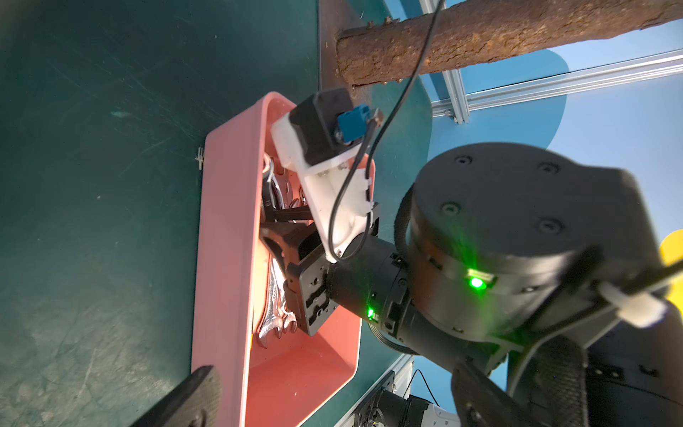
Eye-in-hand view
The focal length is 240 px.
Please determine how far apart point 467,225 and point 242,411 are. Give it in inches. roughly 6.4 inches
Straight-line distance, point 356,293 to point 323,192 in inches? roughly 2.6 inches
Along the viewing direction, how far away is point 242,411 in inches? roughly 5.8 inches
